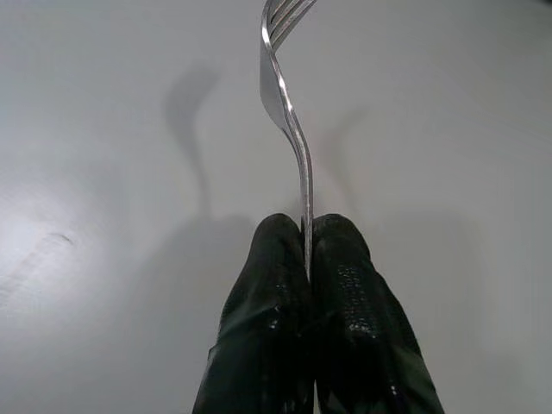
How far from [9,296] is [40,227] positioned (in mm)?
26

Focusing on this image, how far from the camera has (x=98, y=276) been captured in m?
0.127

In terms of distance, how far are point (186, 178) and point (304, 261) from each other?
10.0cm

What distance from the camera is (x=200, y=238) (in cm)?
14.8

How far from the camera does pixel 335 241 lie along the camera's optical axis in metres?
0.078

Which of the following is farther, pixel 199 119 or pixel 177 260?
pixel 199 119

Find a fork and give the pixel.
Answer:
(290, 129)

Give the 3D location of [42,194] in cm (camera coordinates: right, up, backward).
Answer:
(-9.1, 0.4, -13.5)

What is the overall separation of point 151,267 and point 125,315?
0.019 metres

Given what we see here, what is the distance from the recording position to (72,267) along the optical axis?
0.125m

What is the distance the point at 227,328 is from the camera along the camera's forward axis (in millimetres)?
63

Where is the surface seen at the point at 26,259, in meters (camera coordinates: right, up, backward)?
(-0.088, -0.019, -0.122)

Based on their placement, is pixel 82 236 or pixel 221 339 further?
pixel 82 236

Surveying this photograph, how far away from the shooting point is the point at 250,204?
0.167m

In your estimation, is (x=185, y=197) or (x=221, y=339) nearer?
(x=221, y=339)

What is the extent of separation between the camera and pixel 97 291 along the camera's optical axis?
0.407 ft

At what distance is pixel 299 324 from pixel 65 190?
0.121 m

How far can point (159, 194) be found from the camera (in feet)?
0.505
